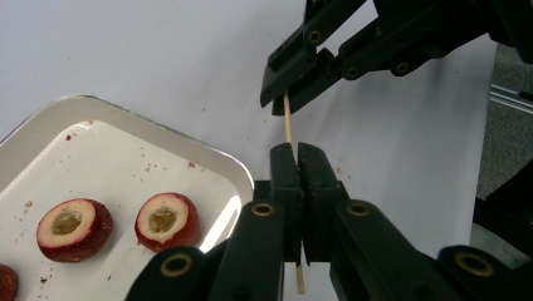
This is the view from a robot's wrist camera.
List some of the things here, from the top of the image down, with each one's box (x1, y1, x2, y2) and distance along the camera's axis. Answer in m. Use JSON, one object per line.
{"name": "white tray", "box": [0, 97, 253, 301], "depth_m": 0.173}
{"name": "hollowed red potato", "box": [135, 192, 200, 253], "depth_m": 0.136}
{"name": "hollowed red potato", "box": [36, 198, 113, 262], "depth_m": 0.130}

